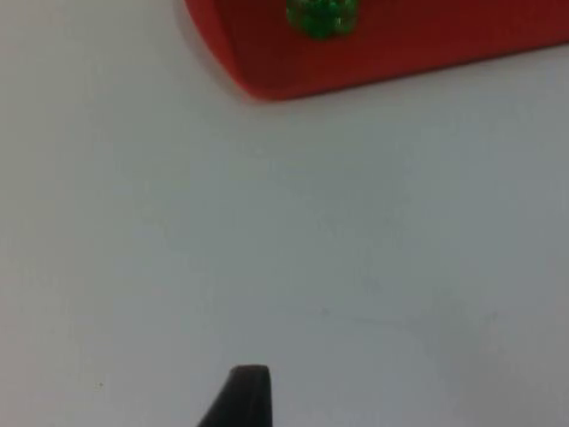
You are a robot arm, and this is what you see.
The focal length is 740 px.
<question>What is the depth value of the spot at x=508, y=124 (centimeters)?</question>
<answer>It's about 56 centimeters away.</answer>
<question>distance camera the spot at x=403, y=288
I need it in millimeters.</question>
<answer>Roughly 469 millimeters from the viewpoint.</answer>
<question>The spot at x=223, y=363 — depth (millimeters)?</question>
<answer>It's roughly 439 millimeters from the lens.</answer>
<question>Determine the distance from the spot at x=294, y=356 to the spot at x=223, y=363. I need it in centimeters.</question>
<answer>4 centimeters or so.</answer>
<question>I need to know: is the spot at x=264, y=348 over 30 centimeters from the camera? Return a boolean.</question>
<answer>true</answer>
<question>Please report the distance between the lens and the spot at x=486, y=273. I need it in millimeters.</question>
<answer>474 millimeters or so.</answer>
